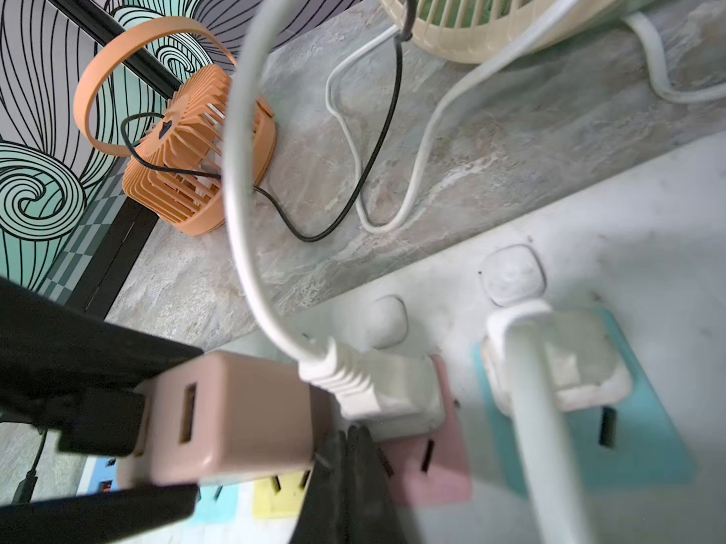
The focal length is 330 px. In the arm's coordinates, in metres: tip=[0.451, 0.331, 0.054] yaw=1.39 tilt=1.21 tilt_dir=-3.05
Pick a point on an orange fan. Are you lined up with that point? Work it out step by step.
Orange fan: at (181, 142)
Where the gripper would land, going straight down: (408, 464)
Error right in the image ≈ -0.130 m
Error up in the image ≈ 0.203 m
Image right, in the arm's axes = (cos(yaw), sin(yaw)) = (cos(1.39), sin(1.39)) = (0.180, 0.984)
Image up, in the arm's axes = (-sin(yaw), cos(yaw)) = (-0.984, 0.180)
Move = error right × image right + error up × image up = -0.130 × (0.180, 0.984) + 0.203 × (-0.984, 0.180) = (-0.223, -0.091) m
Target = tip + move = (0.451, 0.331) + (-0.223, -0.091) = (0.228, 0.240) m
Distance to move = √((-0.223)² + (-0.091)²) = 0.241 m
Lined up (within 0.02 m)? 0.241 ≥ 0.02, so no
